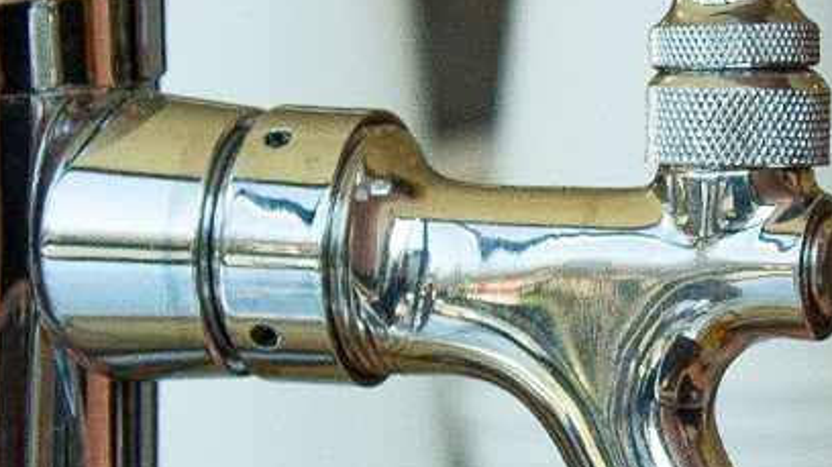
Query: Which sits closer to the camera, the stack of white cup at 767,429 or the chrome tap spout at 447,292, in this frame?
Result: the chrome tap spout
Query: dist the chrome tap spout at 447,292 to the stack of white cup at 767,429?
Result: 27.7 cm
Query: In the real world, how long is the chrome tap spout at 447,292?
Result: 10.0 cm
